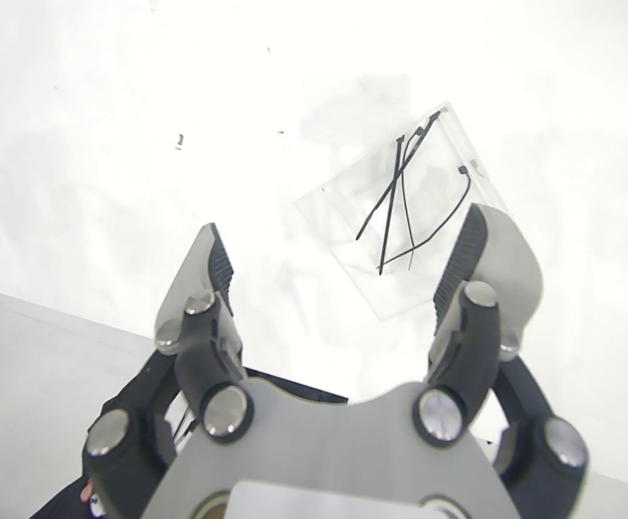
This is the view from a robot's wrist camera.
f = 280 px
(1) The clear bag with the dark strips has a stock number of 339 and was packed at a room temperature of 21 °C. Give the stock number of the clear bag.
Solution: 339
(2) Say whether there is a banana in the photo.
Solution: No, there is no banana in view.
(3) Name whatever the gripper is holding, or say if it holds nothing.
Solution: Nothing.
(4) How far is the table located at (98, 91) from me, looking through this camera in inches?
Solution: ~7.7 in
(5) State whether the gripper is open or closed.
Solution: Open.
